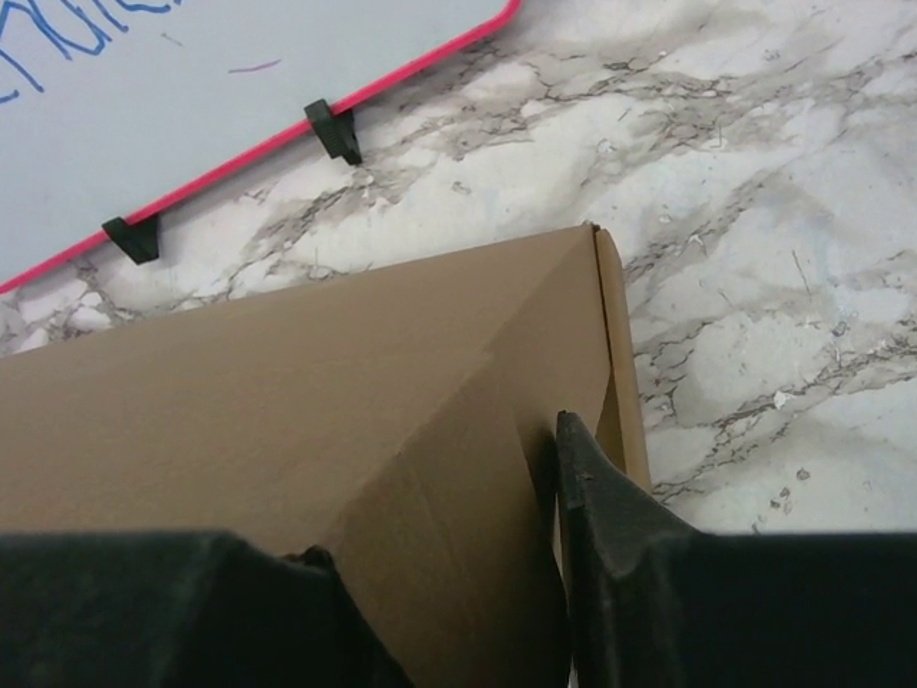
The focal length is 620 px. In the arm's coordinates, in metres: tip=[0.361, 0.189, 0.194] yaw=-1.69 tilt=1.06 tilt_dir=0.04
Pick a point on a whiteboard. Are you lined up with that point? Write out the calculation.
Whiteboard: pixel (111, 99)
Going straight down, the gripper lands at: (634, 440)
Gap right in the picture ≈ -0.271 m
Gap up in the picture ≈ 0.188 m
Picture right, in the arm's axes = (cos(yaw), sin(yaw)) = (cos(-1.69), sin(-1.69)) = (-0.119, -0.993)
Picture up, in the arm's axes = (-sin(yaw), cos(yaw)) = (0.993, -0.119)
Move = gap right × picture right + gap up × picture up = -0.271 × (-0.119, -0.993) + 0.188 × (0.993, -0.119) = (0.219, 0.247) m
Goal = tip + move = (0.361, 0.189) + (0.219, 0.247) = (0.580, 0.436) m
Length of the move = √(0.219² + 0.247²) = 0.330 m
Lined up (within 0.02 m)? 0.330 ≥ 0.02, so no
